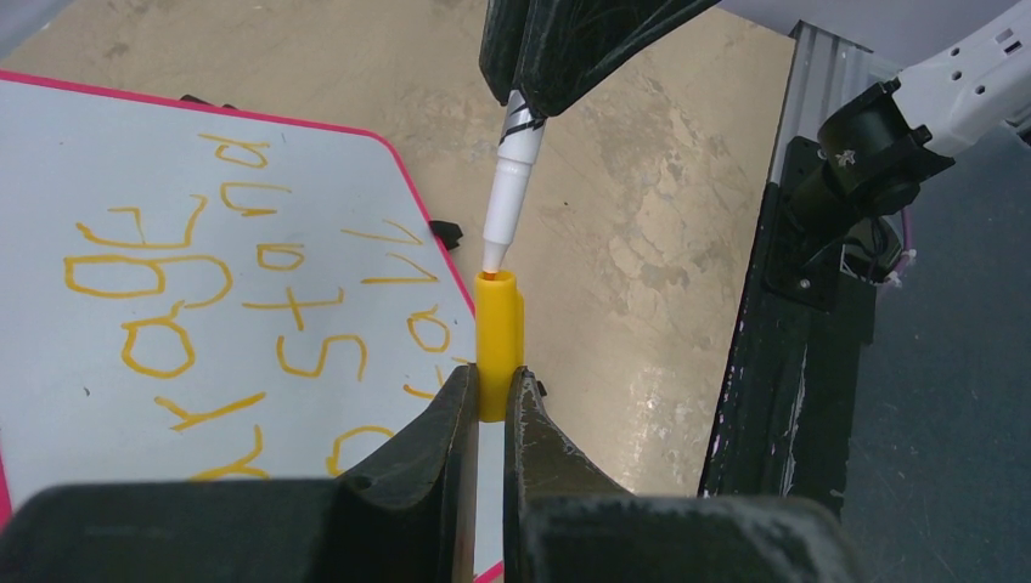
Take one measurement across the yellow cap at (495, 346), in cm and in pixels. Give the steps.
Actual size: about 1.2 cm
Edges: (477, 347), (523, 345)
Size in the image = sqrt((523 - 477)^2 + (347 - 345)^2) = 46 px
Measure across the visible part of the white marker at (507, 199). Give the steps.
Actual size: about 4.4 cm
Edges: (491, 272), (528, 106)
Size in the image = sqrt((528 - 491)^2 + (272 - 106)^2) = 170 px
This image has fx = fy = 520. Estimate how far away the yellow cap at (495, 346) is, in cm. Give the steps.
Distance = focal length * actual size / size in the image = 520 * 1.2 / 46 = 13.6 cm
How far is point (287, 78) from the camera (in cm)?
50.5
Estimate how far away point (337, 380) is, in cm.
30.4
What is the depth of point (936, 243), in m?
0.541
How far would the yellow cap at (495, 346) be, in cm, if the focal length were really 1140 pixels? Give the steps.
Distance = focal length * actual size / size in the image = 1140 * 1.2 / 46 = 29.7 cm
